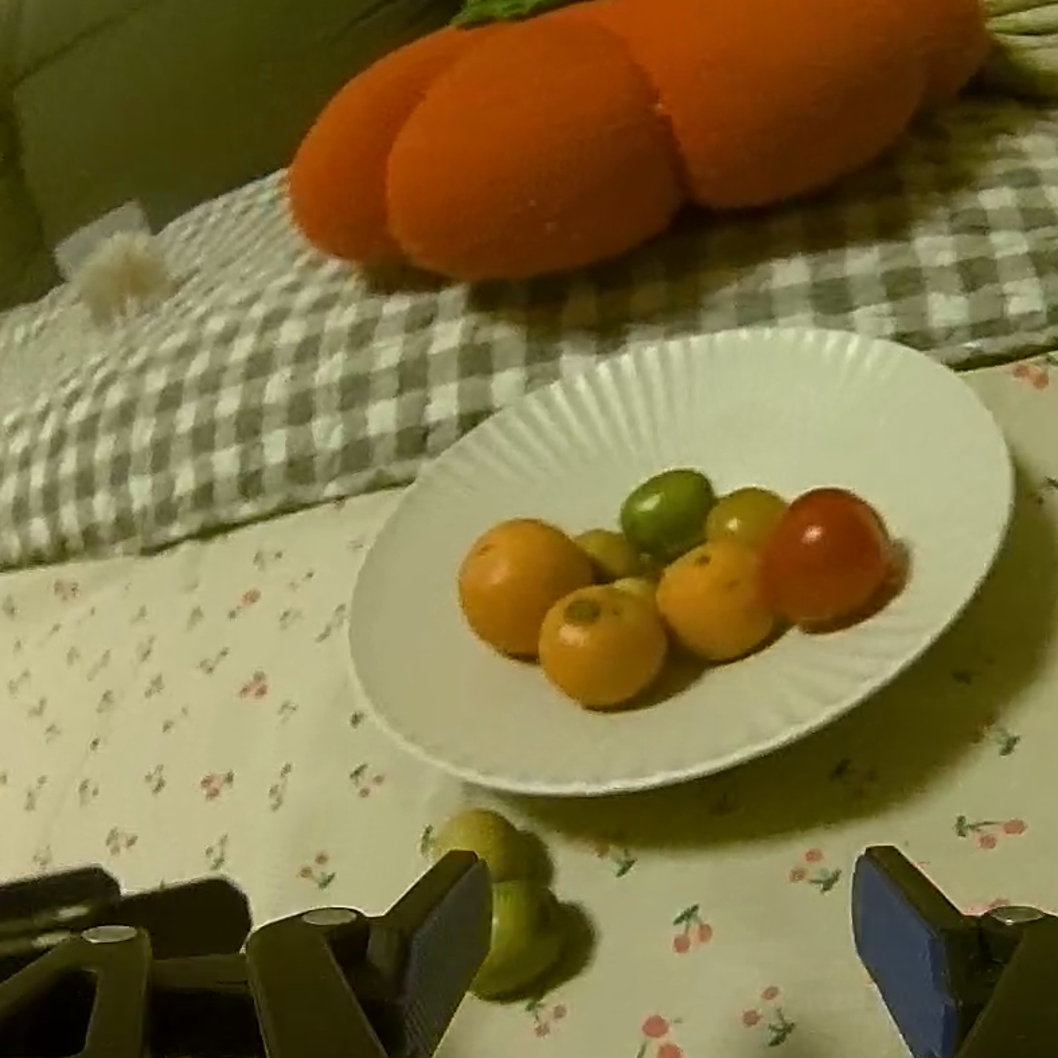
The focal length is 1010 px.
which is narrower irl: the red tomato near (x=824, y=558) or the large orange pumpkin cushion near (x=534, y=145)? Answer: red tomato
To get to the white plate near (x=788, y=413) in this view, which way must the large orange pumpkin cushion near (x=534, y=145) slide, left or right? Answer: right
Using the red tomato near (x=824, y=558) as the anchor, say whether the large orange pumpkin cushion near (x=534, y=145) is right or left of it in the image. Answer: left
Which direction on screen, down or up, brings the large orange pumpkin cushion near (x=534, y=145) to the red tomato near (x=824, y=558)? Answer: down
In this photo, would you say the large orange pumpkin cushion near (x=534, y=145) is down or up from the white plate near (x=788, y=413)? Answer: up
